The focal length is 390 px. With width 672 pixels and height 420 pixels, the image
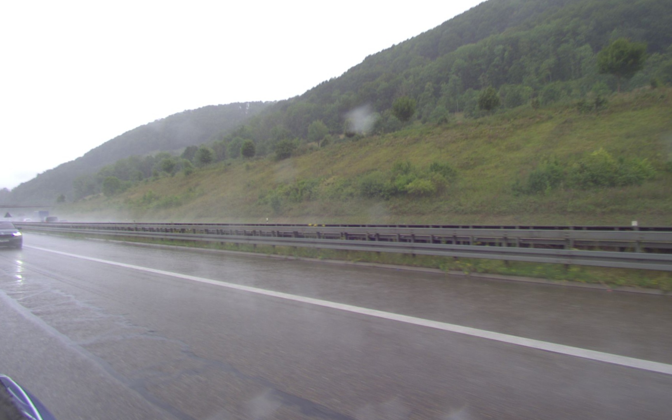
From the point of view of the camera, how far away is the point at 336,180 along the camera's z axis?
2054 inches

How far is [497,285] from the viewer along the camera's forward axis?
9.45 meters

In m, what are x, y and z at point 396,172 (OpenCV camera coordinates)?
(7.11, -4.29, 45.66)

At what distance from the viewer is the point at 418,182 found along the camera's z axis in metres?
41.1

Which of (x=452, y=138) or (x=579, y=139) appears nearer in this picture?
(x=579, y=139)

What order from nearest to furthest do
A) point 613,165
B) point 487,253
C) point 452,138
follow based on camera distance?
point 487,253 → point 613,165 → point 452,138

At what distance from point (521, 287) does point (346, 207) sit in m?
35.6

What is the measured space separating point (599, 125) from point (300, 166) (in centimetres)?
4999

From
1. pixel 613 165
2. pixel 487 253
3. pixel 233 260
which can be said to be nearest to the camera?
pixel 487 253

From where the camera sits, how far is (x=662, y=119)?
37793mm

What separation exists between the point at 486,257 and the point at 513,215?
77.9ft

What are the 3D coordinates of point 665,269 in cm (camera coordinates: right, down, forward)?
(630, 111, 735)

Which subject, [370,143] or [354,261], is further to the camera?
[370,143]

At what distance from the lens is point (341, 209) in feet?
146

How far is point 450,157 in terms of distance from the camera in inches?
1948

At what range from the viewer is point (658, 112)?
3944 centimetres

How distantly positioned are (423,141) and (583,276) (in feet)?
176

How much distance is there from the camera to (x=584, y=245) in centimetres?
949

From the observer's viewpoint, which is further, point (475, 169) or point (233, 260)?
point (475, 169)

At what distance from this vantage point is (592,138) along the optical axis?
129 ft

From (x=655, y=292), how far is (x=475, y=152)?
1658 inches

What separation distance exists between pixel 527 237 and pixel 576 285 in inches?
57.2

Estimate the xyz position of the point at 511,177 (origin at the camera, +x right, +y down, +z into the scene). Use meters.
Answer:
(17.26, -3.15, 38.00)
